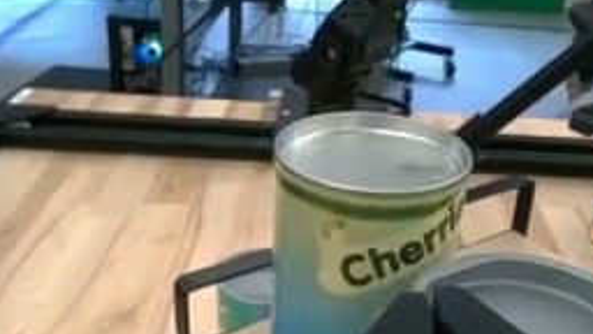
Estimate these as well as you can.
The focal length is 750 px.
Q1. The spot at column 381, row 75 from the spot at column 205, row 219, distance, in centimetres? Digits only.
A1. 25.1

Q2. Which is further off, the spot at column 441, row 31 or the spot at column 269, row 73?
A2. spot at column 441, row 31

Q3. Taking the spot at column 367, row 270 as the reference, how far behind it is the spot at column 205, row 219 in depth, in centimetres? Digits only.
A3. 48.0

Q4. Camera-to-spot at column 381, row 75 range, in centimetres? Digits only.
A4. 81.7

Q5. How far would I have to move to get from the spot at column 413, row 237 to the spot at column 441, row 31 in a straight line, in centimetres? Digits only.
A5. 432.7

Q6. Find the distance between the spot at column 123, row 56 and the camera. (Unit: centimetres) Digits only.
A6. 294.5

